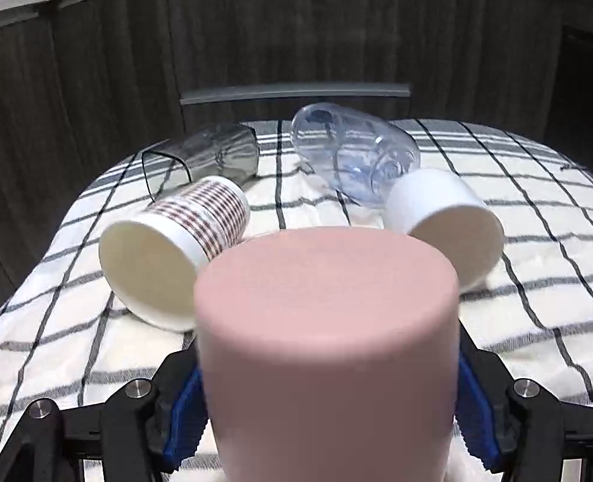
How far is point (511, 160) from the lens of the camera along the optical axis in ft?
1.174

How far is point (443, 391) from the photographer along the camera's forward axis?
0.073 meters

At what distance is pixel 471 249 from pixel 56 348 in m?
0.264

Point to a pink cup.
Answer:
[327,390]

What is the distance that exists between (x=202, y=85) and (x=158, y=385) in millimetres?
908

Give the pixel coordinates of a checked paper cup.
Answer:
(175, 242)

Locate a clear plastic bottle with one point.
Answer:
(353, 155)

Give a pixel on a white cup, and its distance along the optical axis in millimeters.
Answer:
[446, 221], 182 millimeters

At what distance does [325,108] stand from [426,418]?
303 mm

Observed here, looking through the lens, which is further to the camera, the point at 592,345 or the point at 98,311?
the point at 98,311

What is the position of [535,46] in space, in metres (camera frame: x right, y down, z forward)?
(0.617, -0.509, 0.700)

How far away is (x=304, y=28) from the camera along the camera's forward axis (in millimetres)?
753

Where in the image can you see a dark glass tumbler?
(199, 159)

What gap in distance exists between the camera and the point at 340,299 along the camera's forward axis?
7.2 cm

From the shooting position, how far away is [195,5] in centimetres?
72.1

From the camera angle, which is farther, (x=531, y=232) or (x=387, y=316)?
(x=531, y=232)

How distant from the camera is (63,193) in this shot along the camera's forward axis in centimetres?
92.4

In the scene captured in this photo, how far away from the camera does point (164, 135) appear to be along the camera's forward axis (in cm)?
94.1

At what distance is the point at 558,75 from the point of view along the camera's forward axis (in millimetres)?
690

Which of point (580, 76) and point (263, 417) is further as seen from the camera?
point (580, 76)

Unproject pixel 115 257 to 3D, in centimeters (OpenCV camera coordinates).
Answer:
(-10.3, 1.0, 18.8)

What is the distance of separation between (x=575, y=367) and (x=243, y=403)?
193 millimetres
